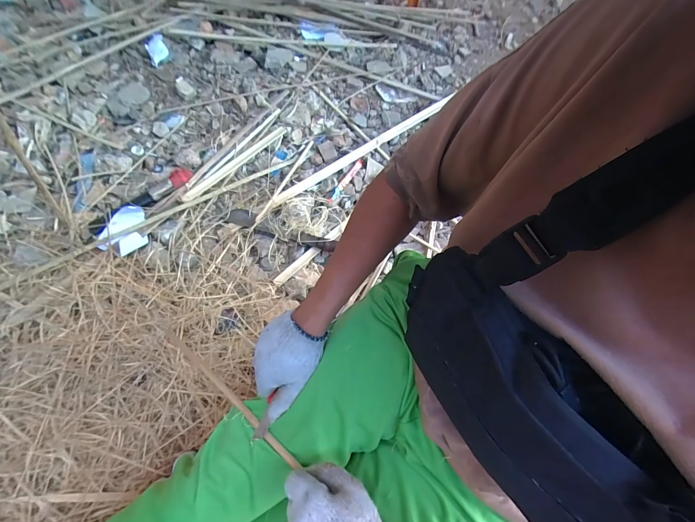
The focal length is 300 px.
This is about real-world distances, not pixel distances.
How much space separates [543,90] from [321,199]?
0.685 meters

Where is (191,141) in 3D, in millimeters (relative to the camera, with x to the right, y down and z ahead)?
(-510, -392, 988)

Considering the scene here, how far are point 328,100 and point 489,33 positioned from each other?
0.797 meters

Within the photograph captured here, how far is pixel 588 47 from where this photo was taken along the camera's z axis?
6.87 inches

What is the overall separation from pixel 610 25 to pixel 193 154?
98.4 centimetres

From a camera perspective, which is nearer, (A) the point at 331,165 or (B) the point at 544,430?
(B) the point at 544,430

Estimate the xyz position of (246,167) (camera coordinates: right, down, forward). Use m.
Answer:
(-0.311, -0.287, 0.931)

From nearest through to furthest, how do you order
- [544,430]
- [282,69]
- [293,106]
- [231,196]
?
[544,430]
[231,196]
[293,106]
[282,69]

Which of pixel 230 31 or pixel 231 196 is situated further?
pixel 230 31

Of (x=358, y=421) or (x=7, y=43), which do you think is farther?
(x=7, y=43)

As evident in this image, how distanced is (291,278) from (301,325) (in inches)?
15.87

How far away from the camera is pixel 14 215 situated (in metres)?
0.830

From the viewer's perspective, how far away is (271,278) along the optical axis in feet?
2.614

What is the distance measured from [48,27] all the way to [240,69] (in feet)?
2.728

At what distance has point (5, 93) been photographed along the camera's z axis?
1.026 meters

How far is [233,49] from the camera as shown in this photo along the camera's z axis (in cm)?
116.7

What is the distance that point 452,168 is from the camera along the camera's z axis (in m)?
0.308

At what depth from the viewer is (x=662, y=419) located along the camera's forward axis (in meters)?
0.156

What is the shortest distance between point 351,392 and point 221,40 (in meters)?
1.424

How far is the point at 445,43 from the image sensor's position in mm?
1194

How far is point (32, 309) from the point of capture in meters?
0.695

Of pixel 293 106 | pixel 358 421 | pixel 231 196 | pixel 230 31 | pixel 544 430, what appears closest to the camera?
pixel 544 430

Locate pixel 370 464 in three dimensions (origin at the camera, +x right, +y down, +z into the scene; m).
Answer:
(0.034, 0.294, 0.436)
